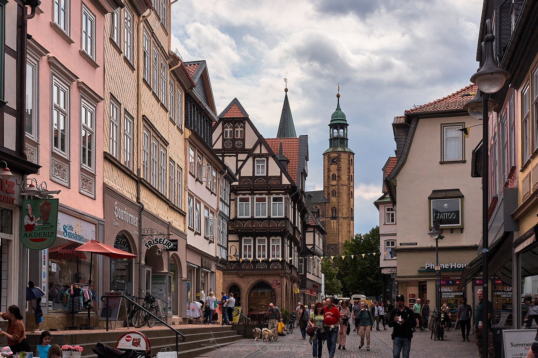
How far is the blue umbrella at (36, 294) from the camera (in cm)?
1379.7
